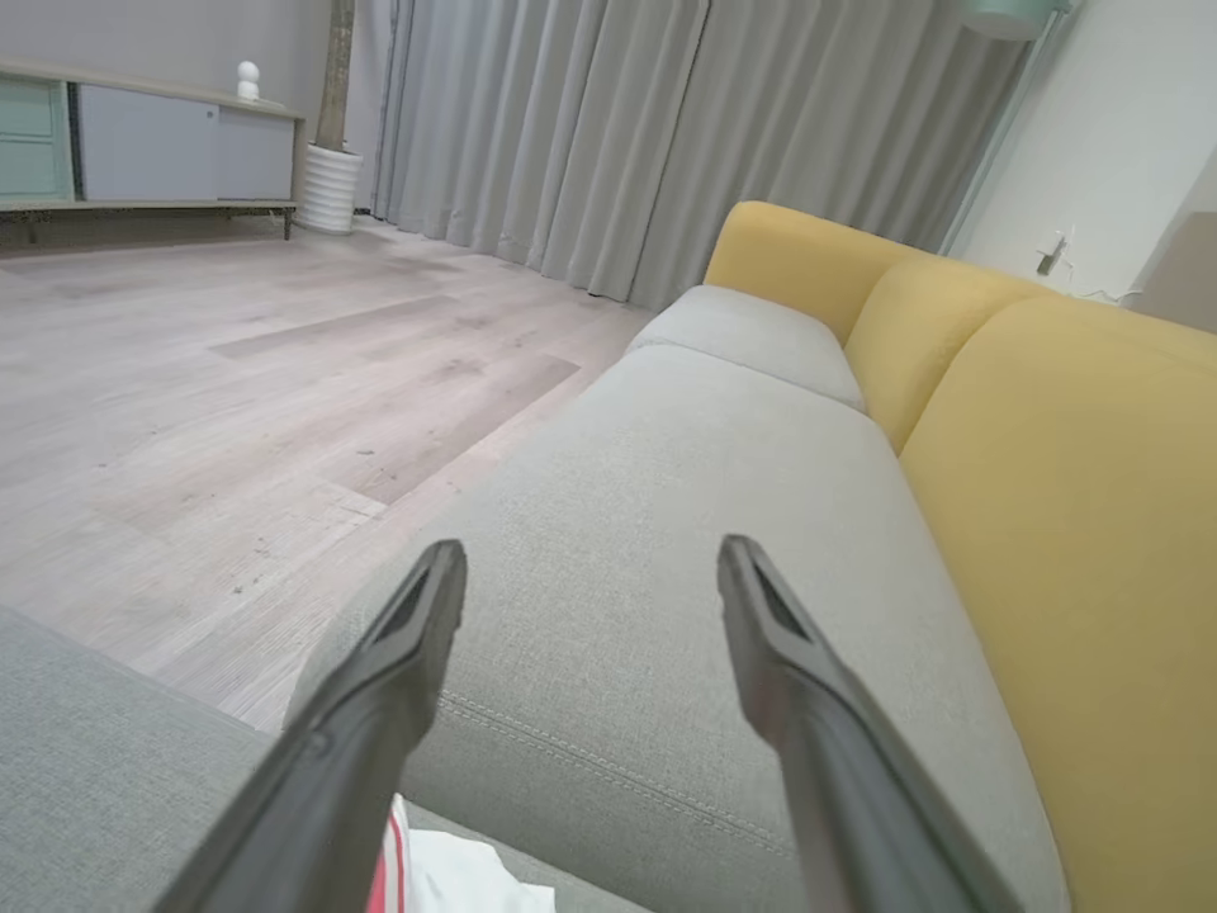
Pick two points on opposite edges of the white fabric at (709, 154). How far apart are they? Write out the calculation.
True size ~ 294.7 cm
Edges: (379, 154), (975, 154)
Size in the image = 975 - 379 = 596 px
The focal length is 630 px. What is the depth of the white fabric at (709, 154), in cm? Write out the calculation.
Depth = focal length * true size / size in the image = 630 * 294.7 / 596 = 311.5 cm
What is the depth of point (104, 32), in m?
1.936
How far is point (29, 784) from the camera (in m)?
0.254
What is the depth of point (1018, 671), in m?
0.603
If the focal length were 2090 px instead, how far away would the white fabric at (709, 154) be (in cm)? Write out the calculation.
Depth = focal length * true size / size in the image = 2090 * 294.7 / 596 = 1033.4 cm
